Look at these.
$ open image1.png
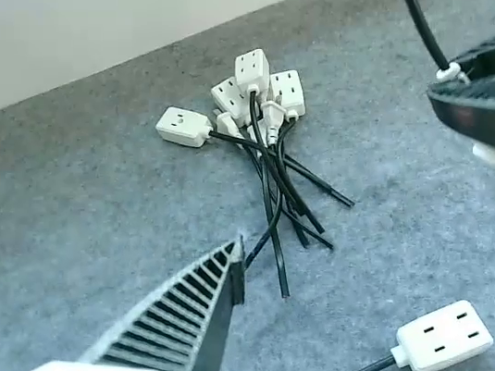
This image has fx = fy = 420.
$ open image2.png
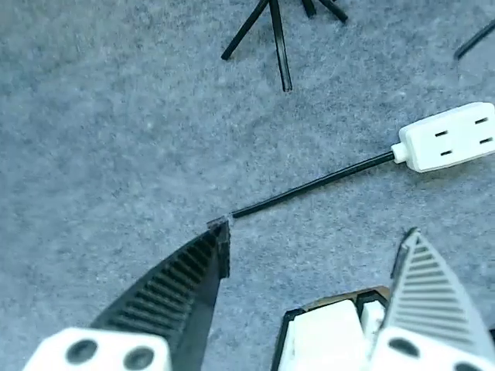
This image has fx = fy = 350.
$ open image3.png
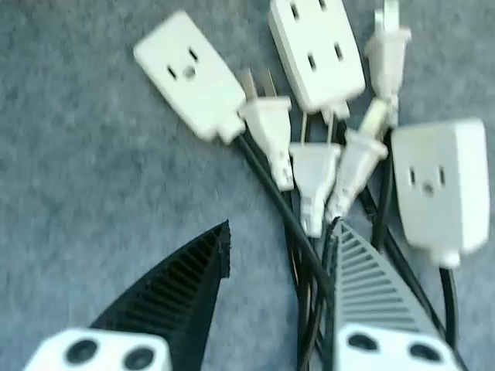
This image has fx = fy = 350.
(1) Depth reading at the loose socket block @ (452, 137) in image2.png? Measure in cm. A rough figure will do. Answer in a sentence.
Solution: It's about 20 centimetres away.
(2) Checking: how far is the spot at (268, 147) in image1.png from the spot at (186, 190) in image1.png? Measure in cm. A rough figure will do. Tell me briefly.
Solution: 8 centimetres
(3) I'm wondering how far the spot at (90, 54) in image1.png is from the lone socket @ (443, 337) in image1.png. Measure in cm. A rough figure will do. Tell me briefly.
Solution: 46 centimetres
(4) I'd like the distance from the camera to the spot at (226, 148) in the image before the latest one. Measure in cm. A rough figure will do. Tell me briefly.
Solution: Maybe 23 centimetres.
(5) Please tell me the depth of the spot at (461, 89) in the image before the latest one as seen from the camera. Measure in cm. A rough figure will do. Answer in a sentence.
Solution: The depth is 21 centimetres.
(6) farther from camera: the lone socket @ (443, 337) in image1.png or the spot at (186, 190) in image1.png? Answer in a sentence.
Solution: That would be the spot at (186, 190) in image1.png.
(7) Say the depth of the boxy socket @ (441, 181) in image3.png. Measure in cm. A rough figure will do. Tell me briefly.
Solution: 14 centimetres from the camera.
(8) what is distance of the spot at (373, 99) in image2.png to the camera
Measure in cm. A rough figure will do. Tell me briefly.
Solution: Estimated at 22 centimetres.
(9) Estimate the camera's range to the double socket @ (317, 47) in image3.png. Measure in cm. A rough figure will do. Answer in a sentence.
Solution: It's 14 centimetres away.
